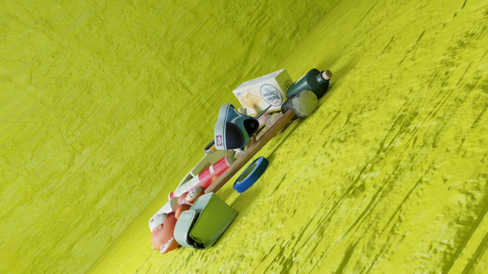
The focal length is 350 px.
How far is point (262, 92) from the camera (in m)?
1.04
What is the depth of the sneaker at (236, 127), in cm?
85.2
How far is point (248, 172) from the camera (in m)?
0.75
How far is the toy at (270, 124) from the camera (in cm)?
89.6
